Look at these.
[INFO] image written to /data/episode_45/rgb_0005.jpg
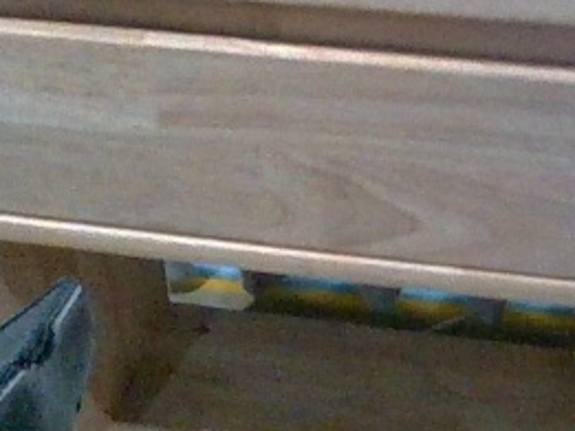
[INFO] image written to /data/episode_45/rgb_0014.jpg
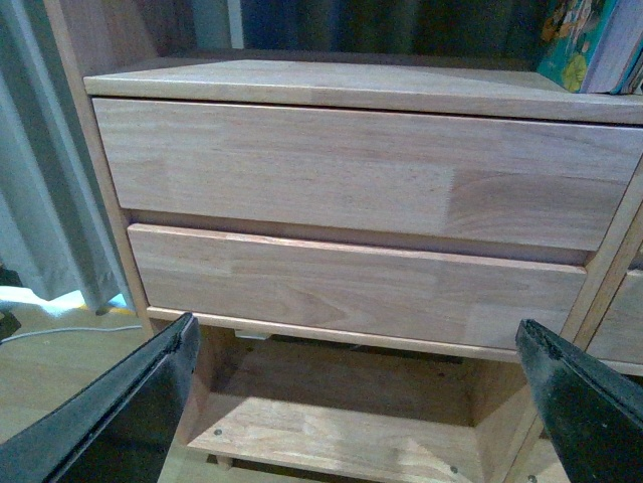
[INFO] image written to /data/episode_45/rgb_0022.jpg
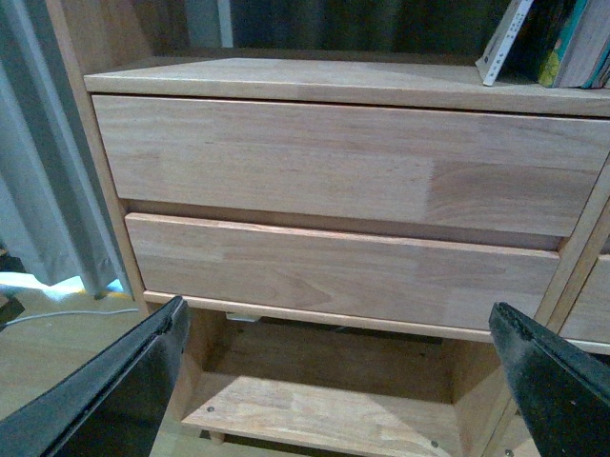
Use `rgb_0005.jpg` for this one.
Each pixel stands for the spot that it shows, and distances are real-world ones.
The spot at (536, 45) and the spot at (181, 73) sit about eighteen centimetres from each other.
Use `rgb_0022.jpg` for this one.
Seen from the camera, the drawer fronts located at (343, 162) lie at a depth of forty-one centimetres.
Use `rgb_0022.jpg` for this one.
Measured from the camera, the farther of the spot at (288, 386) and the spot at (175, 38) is the spot at (288, 386).
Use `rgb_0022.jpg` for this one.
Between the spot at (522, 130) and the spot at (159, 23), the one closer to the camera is the spot at (522, 130).
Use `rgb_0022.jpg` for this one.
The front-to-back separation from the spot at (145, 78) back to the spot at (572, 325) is eight centimetres.
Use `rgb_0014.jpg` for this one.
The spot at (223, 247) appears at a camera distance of forty-nine centimetres.
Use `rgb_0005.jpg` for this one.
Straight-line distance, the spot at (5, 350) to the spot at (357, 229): forty-two centimetres.
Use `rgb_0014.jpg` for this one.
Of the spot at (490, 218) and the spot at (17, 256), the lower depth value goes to the spot at (490, 218).
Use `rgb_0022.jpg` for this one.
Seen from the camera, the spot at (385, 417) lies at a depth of seventy-six centimetres.
